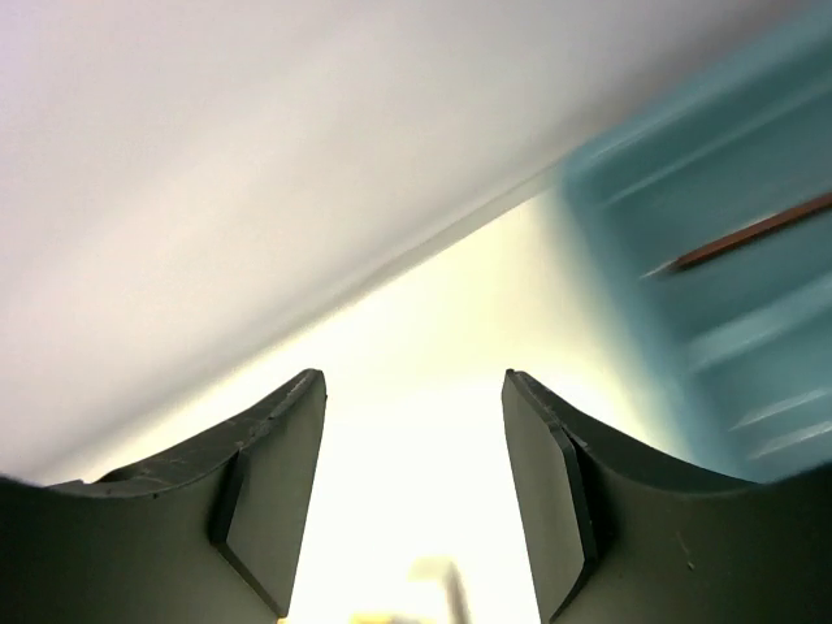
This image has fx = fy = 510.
The teal tray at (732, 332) lies ahead of the gripper tips, along the gripper axis, by 96 millimeters.
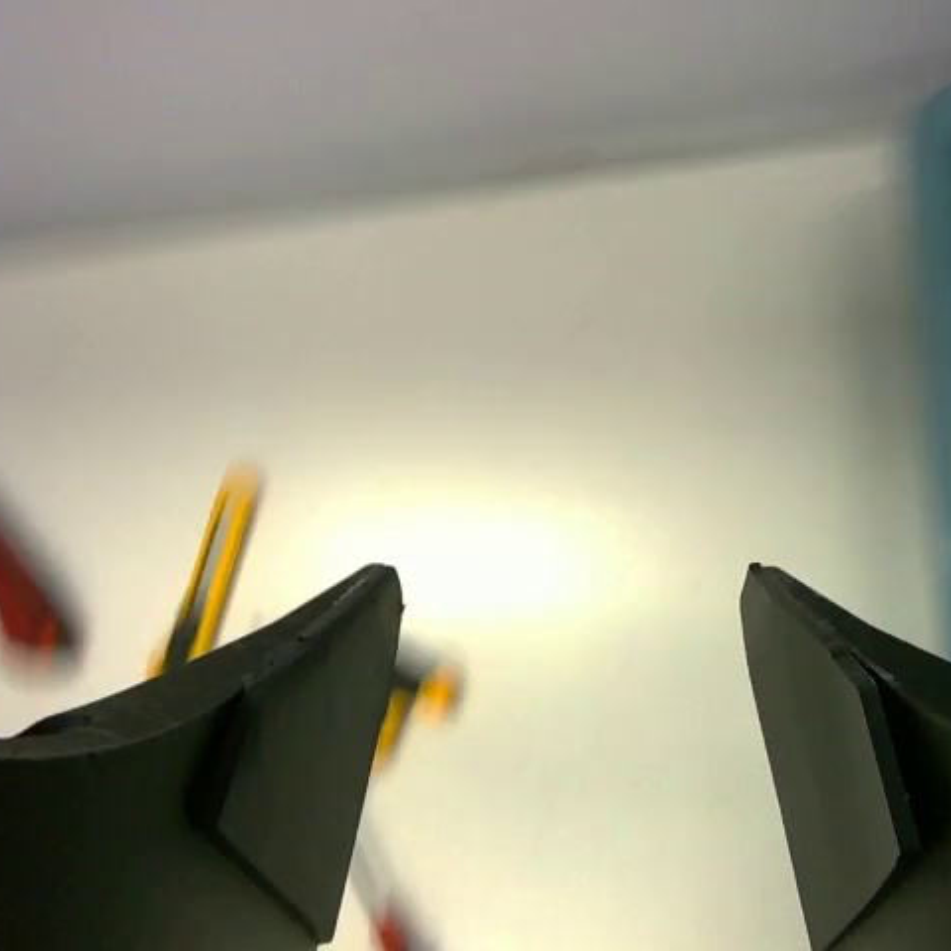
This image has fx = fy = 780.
The yellow utility knife at (199, 623) lies ahead of the gripper tips, along the gripper axis, by 130 millimeters.
